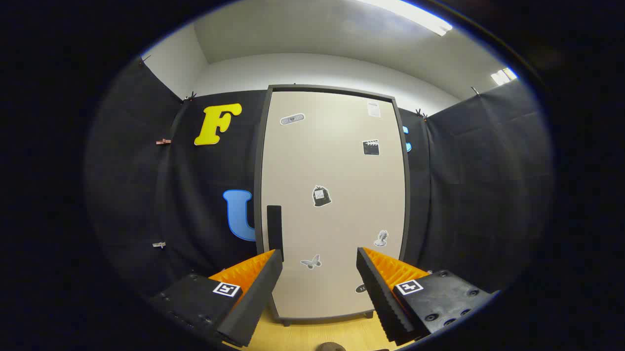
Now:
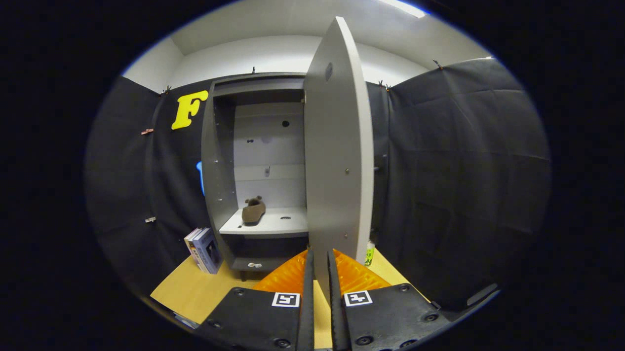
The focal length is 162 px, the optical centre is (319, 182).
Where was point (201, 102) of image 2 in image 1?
[234, 116]
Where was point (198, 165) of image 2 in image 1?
[226, 193]
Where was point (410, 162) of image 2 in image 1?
[453, 194]
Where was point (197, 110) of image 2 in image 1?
[227, 125]
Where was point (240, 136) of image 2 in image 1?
hidden
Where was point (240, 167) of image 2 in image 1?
hidden
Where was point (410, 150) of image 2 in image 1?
[452, 182]
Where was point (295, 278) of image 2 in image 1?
on the gripper
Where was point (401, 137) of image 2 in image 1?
[442, 170]
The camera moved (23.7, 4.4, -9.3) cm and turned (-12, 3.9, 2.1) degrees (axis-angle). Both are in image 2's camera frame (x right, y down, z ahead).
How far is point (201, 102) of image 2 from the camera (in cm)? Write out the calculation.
In image 1: (234, 116)
Lens distortion: too large to triangulate
Depth ≈ 76.1 cm
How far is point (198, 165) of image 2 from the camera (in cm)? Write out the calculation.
In image 1: (226, 193)
Lens distortion: too large to triangulate
Depth ≈ 81.7 cm
